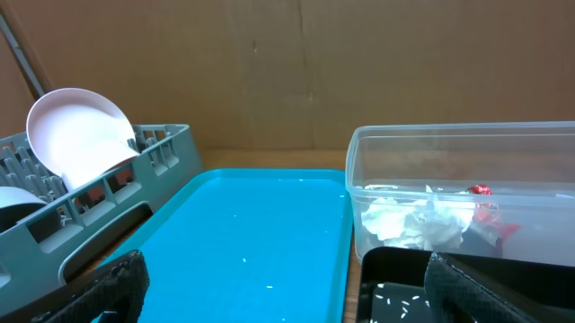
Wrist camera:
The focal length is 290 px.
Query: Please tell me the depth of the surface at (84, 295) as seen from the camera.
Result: I'd estimate 6.7 centimetres.
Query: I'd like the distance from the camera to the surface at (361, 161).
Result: It's about 44.0 centimetres away.
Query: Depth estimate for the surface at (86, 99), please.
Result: Somewhere near 55.5 centimetres.
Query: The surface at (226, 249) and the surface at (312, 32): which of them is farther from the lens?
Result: Probably the surface at (312, 32).
